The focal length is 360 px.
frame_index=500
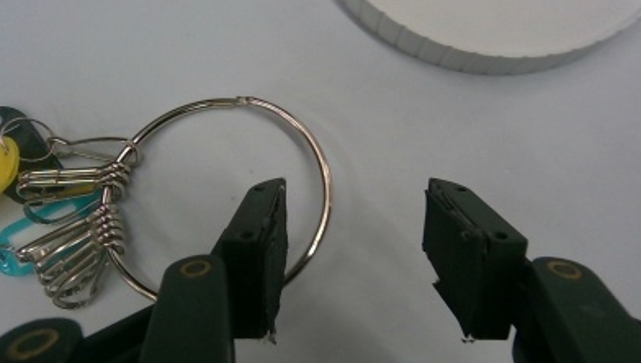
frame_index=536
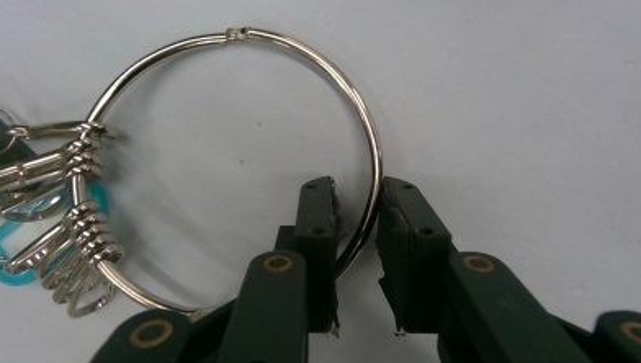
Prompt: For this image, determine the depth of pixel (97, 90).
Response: That's 118 millimeters.

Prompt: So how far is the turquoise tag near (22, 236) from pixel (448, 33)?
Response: approx 155 millimeters

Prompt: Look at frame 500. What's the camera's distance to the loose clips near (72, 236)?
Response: Around 137 millimeters.

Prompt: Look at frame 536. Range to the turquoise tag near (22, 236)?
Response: 123 millimeters or so.

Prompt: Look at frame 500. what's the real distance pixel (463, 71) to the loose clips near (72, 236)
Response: Around 173 millimeters.

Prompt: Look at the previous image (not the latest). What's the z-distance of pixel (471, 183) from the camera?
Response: The depth is 149 millimeters.

